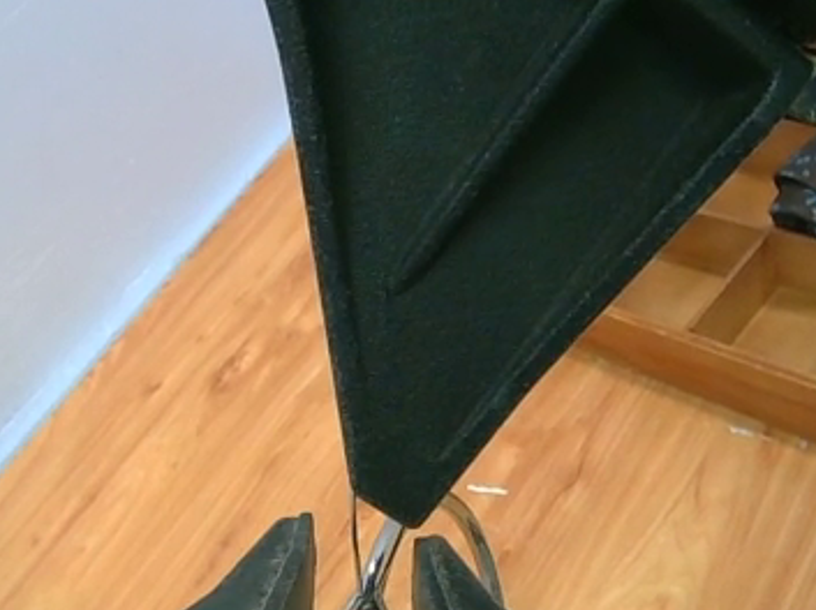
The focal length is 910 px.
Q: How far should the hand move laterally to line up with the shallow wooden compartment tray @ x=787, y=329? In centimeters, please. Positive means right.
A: 23.6
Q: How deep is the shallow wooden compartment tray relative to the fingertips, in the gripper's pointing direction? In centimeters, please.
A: 29.8
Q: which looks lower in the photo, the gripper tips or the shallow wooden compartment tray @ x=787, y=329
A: the gripper tips
